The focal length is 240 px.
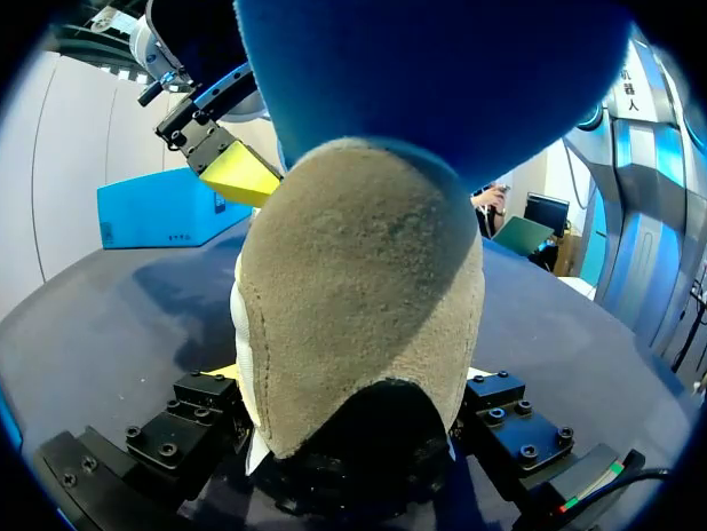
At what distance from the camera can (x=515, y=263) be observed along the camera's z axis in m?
0.38

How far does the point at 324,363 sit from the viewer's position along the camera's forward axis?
0.172 feet

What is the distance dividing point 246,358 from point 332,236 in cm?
4.0

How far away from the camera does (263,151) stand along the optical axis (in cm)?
226.7

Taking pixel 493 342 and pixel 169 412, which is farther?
pixel 493 342

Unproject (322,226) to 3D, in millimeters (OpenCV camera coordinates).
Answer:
(-7, -8, 51)

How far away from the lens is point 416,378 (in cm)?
5.4

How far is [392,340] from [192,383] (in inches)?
2.71

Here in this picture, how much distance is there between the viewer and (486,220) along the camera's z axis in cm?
131.8

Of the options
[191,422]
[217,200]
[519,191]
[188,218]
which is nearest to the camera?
[191,422]

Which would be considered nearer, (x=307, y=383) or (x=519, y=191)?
(x=307, y=383)

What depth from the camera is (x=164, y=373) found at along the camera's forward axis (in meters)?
0.11

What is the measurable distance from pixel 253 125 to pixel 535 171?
128.83 inches

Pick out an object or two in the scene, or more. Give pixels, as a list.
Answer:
- blue underside (445, 57)

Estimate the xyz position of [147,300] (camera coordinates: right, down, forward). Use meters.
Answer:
(-0.221, 0.036, 0.187)

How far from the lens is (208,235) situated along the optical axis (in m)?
0.39

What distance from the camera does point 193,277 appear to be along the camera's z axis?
0.826 ft

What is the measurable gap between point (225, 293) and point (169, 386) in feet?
0.43
